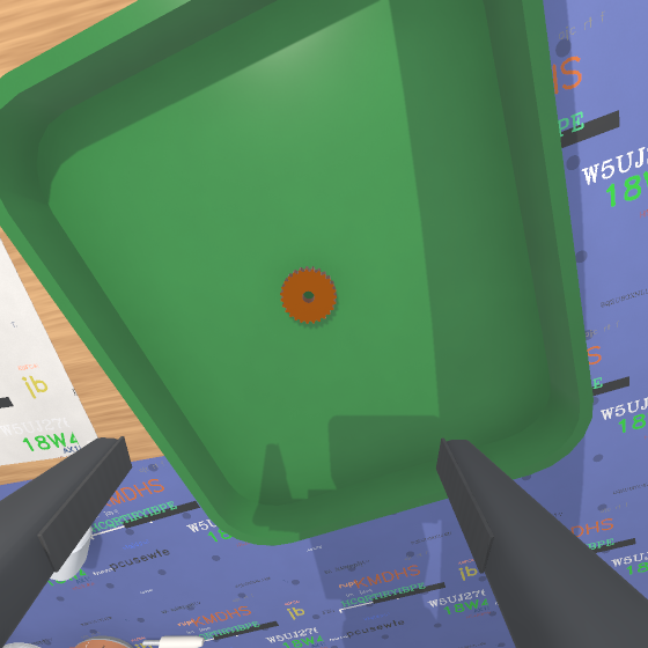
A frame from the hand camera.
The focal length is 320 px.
> Measure the straight-line distance from the gear at pixel (303, 303) to the plug at pixel (176, 641).
374 mm
> For the tray at pixel (337, 176) and the plug at pixel (176, 641), which is farther from the camera?
The plug
> Who is nearer to the camera, pixel (216, 392) or the gear at pixel (303, 303)?
The gear at pixel (303, 303)
> distance from camera to pixel (339, 372)?
217 mm
